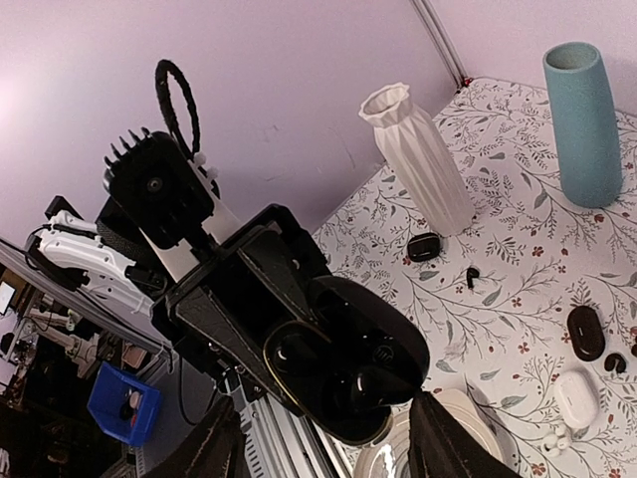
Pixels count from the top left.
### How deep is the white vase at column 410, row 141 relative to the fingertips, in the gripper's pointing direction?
333 millimetres in the pointing direction.

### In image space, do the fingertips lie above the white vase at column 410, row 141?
No.

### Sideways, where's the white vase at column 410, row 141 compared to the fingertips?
Close to 108 millimetres to the right.

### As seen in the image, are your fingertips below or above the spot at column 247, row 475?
In the image, the fingertips are above the spot at column 247, row 475.

